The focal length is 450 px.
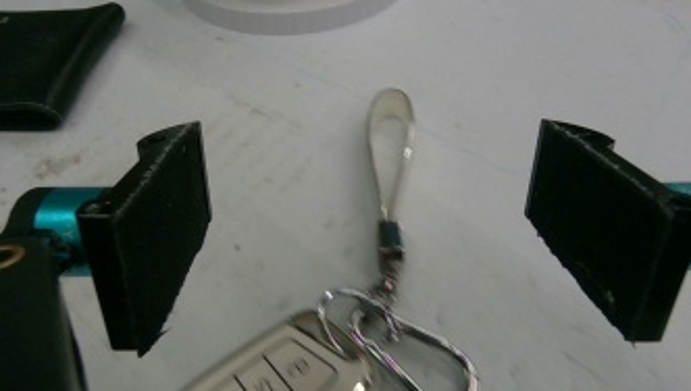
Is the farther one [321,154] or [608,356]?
[321,154]

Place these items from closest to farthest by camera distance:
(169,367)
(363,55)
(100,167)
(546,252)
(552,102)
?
(169,367) < (546,252) < (100,167) < (552,102) < (363,55)

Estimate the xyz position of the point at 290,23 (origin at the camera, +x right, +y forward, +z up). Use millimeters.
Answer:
(-33, 265, 103)

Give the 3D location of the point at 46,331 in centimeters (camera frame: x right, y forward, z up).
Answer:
(-3.4, 5.1, -1.6)

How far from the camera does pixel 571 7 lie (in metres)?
0.28

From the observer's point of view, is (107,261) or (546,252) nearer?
(107,261)

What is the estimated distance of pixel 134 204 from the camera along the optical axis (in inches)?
2.88

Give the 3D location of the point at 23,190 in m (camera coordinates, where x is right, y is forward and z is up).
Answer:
(-0.146, 0.200, 0.002)

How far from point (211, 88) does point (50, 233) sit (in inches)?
7.03

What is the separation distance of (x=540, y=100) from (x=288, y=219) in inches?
5.58

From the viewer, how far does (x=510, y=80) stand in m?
0.24

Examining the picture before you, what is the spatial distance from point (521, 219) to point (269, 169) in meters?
0.11

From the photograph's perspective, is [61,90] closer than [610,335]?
No

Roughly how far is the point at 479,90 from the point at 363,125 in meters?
0.07

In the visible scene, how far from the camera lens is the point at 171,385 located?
0.15 m

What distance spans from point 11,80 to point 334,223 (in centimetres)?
18.7

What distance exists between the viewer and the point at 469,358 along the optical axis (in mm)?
152

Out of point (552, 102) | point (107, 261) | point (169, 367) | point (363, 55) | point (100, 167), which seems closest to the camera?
point (107, 261)

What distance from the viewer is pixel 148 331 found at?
0.256 ft

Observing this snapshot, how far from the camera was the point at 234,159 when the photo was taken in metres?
0.21

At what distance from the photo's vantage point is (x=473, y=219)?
7.36 inches

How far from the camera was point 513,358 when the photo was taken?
6.02 inches

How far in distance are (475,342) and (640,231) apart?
0.09 meters
